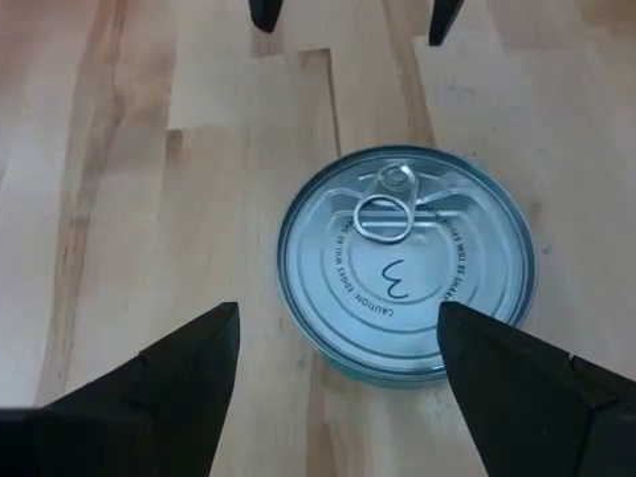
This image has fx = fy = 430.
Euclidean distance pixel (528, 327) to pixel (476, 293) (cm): 3.9
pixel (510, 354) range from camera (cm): 7.6
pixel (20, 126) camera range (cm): 23.1
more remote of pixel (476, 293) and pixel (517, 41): pixel (517, 41)
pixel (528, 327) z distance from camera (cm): 16.3
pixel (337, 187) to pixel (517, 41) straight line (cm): 14.2
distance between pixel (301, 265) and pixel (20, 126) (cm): 19.4
